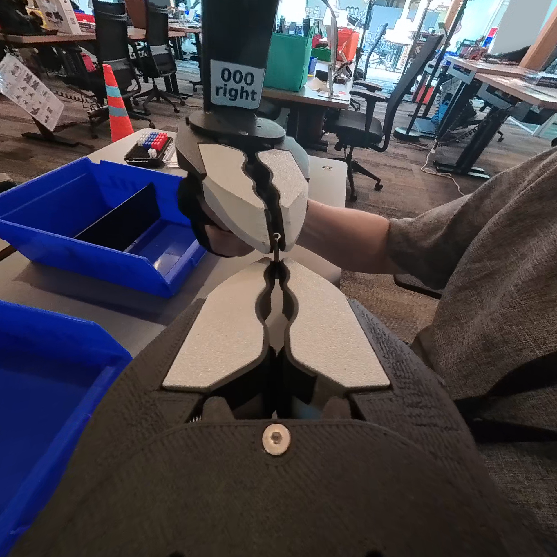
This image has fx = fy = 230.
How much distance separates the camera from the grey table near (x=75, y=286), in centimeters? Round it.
38cm
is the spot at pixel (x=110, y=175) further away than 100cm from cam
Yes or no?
No
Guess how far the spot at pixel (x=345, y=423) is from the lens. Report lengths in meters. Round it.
0.05m
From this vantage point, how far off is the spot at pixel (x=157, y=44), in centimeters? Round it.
285cm
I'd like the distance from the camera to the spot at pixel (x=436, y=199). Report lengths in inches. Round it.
87in
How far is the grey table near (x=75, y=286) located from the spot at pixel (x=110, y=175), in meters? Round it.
0.24m
